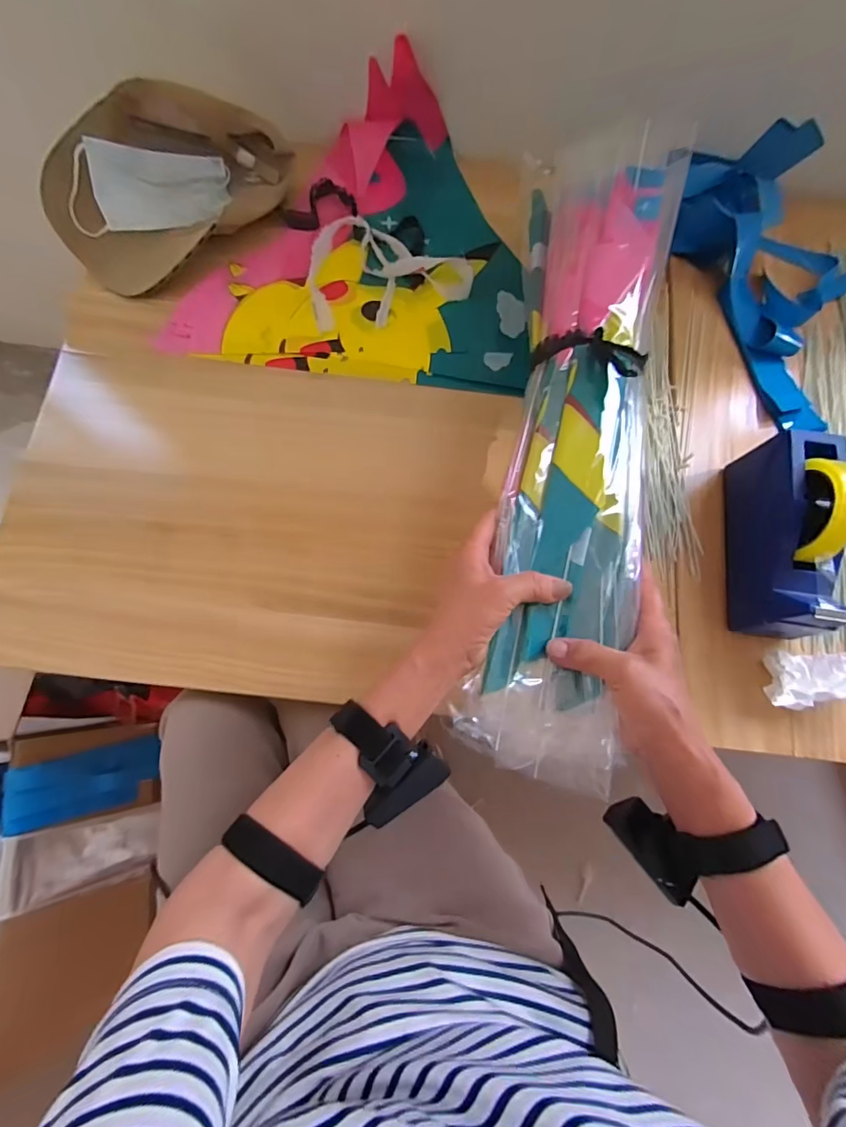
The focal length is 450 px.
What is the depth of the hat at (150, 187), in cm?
56.7
